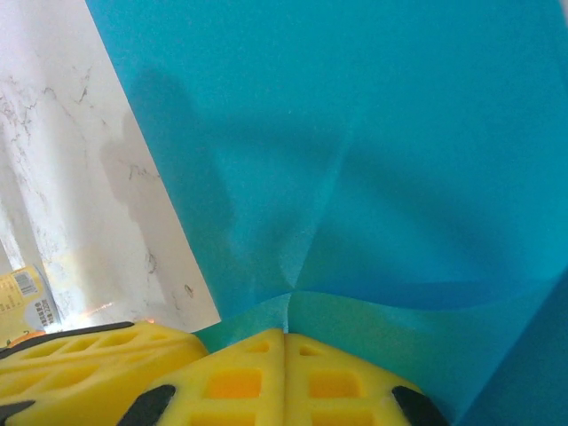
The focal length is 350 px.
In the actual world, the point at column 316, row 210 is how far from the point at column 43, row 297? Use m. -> 0.349 m
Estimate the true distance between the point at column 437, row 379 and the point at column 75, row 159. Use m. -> 0.172 m
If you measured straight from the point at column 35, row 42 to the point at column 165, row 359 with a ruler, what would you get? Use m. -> 0.155 m
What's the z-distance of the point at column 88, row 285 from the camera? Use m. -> 0.221 m
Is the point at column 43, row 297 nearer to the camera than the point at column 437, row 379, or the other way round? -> the point at column 437, row 379
